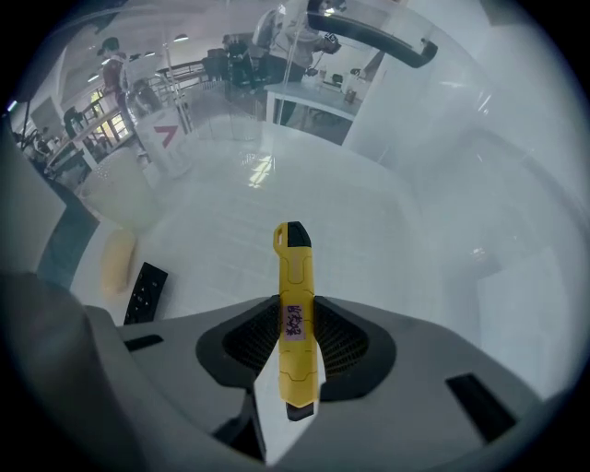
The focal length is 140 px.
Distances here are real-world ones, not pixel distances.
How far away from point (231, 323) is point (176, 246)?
0.14 metres

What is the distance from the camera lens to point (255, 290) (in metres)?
0.14

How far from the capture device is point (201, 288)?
12.3 centimetres

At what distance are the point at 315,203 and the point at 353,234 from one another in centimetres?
7.2

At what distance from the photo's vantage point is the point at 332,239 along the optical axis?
18.5 centimetres

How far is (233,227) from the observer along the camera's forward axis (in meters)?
0.16

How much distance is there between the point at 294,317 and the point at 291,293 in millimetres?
18

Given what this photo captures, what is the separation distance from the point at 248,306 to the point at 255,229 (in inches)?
3.99

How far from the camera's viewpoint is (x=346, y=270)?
0.557 ft

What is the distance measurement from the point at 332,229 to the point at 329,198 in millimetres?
55

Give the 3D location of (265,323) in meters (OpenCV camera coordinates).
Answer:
(-0.020, 0.056, 0.078)

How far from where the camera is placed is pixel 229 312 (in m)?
0.07

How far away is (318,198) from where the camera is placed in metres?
0.21

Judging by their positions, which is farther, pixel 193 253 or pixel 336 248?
pixel 336 248

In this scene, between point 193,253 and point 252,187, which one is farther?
point 252,187

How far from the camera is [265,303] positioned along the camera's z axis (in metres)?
0.09

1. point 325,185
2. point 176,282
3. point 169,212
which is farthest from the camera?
point 325,185

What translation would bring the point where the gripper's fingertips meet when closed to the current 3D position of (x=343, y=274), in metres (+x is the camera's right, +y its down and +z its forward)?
(0.066, -0.002, 0.060)

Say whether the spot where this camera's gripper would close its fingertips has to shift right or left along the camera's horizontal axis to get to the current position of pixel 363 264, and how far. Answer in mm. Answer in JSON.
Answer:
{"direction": "right", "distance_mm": 99}

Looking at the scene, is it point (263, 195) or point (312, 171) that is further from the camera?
point (312, 171)

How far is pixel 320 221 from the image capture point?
19.4cm

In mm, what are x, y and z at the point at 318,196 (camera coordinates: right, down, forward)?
(35, -58, 212)

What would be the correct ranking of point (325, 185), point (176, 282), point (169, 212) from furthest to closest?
1. point (325, 185)
2. point (169, 212)
3. point (176, 282)

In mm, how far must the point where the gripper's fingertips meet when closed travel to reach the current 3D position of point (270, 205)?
126

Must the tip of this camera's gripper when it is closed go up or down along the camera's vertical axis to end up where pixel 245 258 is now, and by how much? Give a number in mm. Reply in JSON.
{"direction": "up", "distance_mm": 26}

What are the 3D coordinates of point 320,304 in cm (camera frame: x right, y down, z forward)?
(1.7, 5.0, 9.2)

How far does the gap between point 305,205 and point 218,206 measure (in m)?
0.12
